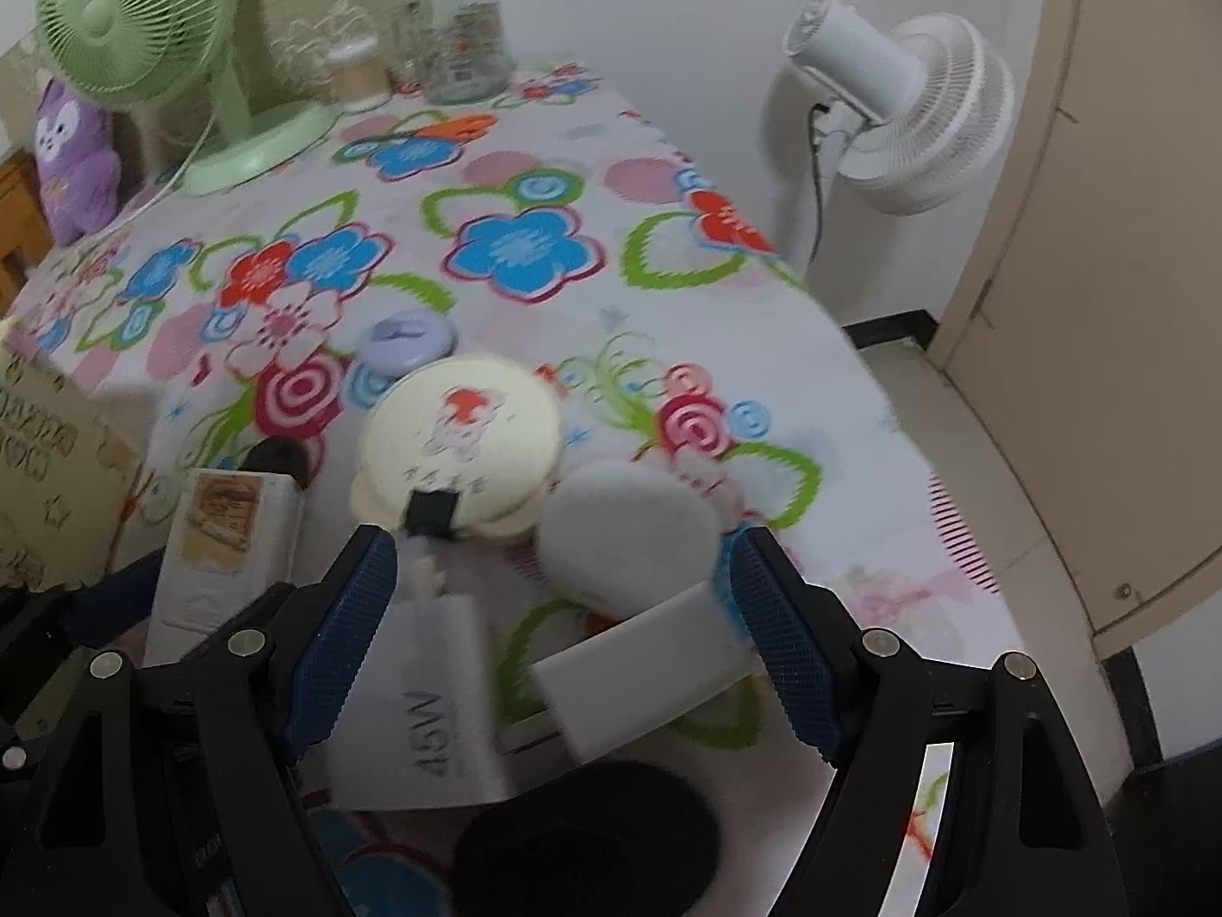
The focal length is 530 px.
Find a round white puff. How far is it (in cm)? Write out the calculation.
Position in the image: (627, 538)
Edge pixels: (538, 523), (716, 560)
Size in pixels = sqrt((716 - 538)^2 + (560 - 523)^2) = 182 px
Real size: about 5.3 cm
Distance = focal length * real size / size in pixels = 530 * 5.3 / 182 = 15.4 cm
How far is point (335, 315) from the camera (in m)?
0.25
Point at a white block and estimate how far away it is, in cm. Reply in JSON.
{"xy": [645, 667], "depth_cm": 10.5}
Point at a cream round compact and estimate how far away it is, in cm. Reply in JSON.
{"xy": [464, 434], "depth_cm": 18.5}
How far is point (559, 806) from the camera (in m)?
0.10
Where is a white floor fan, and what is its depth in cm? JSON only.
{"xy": [903, 107], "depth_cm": 44.8}
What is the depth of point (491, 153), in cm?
35.1
